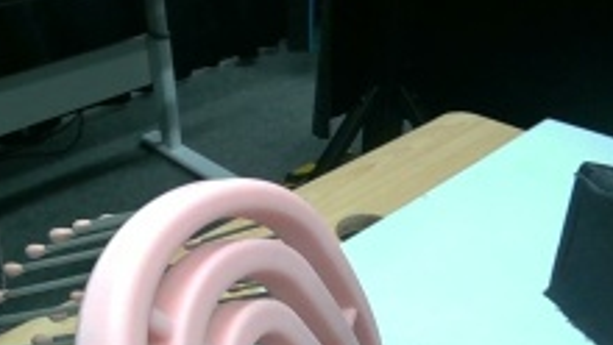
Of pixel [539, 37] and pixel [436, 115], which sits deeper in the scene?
Pixel [436, 115] is the farther one.
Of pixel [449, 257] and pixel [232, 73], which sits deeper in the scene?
Pixel [232, 73] is the farther one.
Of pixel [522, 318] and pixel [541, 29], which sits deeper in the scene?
Pixel [541, 29] is the farther one.
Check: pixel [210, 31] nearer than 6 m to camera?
Yes.
